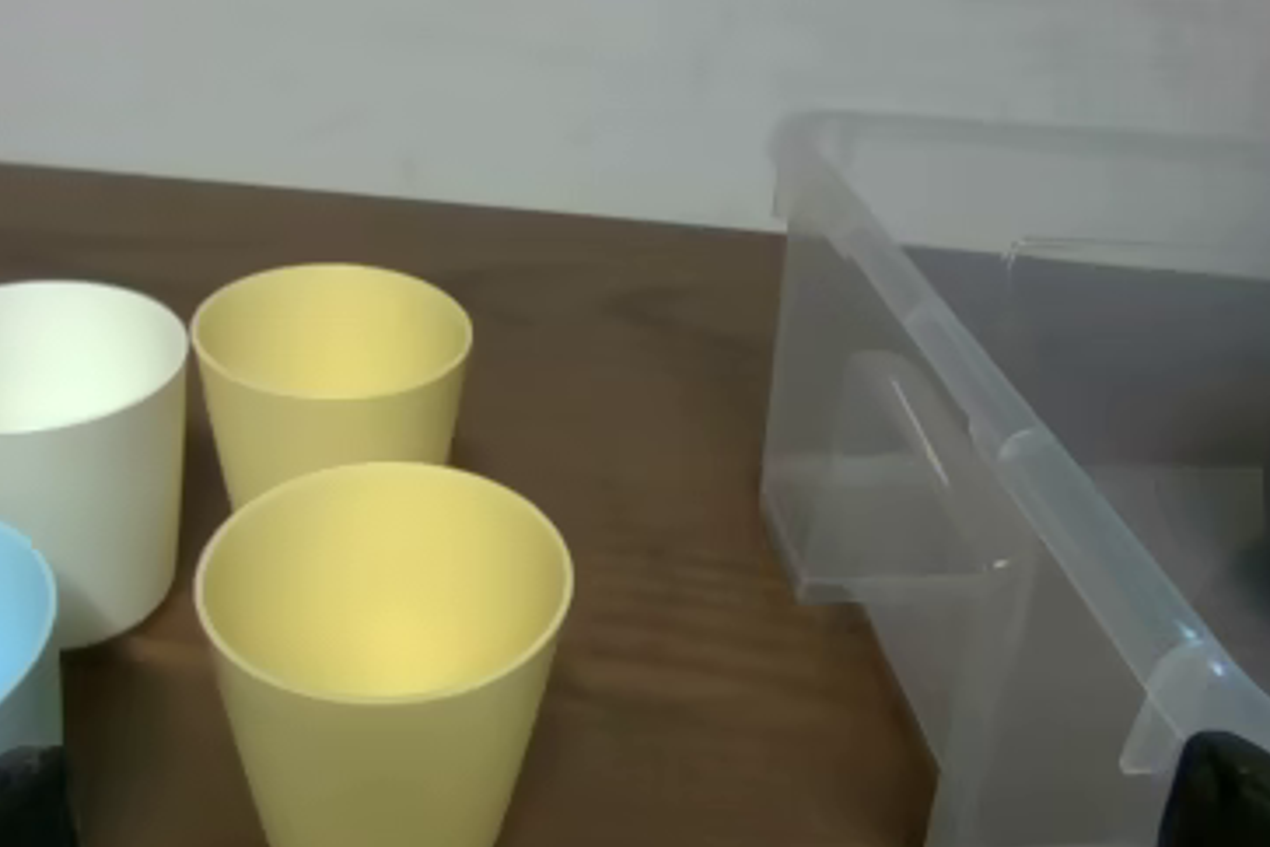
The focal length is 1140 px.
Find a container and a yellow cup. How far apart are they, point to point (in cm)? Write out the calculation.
Container: pixel (1061, 288), depth: about 40.8 cm
Yellow cup: pixel (386, 575), depth: about 27.3 cm
Difference across the image: about 23.2 cm
Depth difference = 40.8 - 27.3 = 13.5 cm
Straight-line distance = sqrt(difference across the image^2 + depth difference^2) = sqrt(23.2^2 + 13.5^2) = 26.8 cm
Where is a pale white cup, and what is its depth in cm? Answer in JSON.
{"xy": [26, 376], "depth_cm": 32.5}
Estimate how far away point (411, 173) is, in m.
0.594
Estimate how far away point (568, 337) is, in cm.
49.8
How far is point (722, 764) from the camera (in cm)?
30.9
